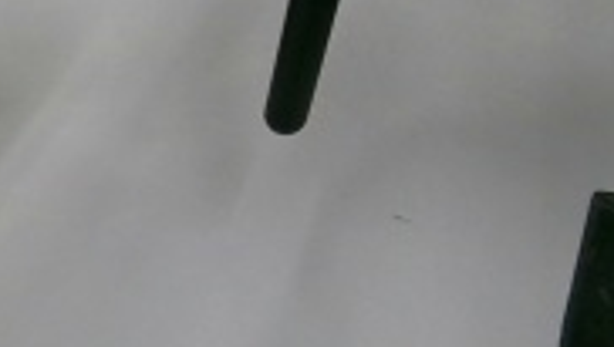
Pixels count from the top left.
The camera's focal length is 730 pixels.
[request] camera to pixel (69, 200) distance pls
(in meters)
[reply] 0.225
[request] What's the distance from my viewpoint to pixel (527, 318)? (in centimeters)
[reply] 22.7
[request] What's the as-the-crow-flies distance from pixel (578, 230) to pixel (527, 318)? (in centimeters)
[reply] 4.6
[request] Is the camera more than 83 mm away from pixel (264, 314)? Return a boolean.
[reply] True
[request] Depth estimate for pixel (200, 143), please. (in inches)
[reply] 10.1
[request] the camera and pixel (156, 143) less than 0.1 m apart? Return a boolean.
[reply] False
